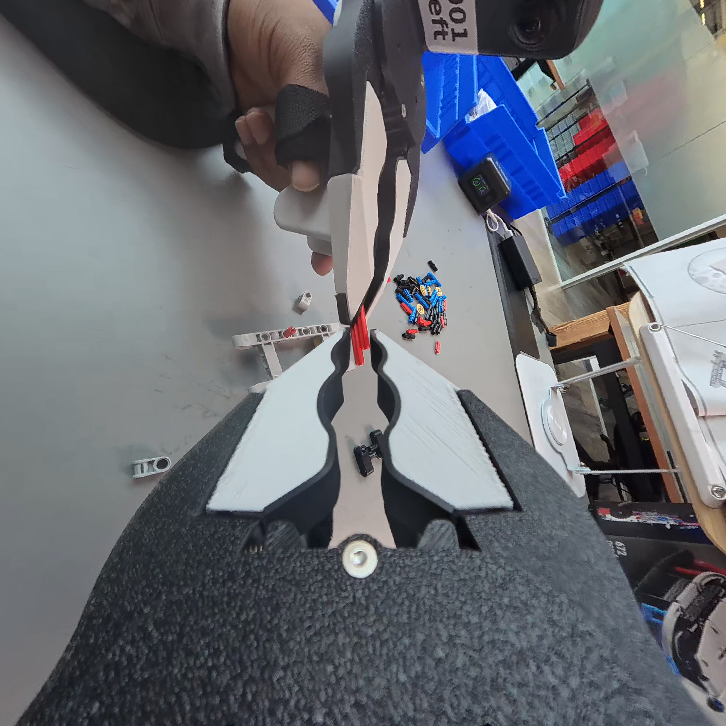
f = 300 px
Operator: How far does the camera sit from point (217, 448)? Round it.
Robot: Around 3 inches.
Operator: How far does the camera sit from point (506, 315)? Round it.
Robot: Around 20 inches.
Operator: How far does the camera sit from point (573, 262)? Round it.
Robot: Around 175 inches.
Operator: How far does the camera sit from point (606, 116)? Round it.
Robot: Around 151 inches.
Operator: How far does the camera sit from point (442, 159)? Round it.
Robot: Around 21 inches.
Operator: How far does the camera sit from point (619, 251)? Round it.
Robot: Around 165 inches.
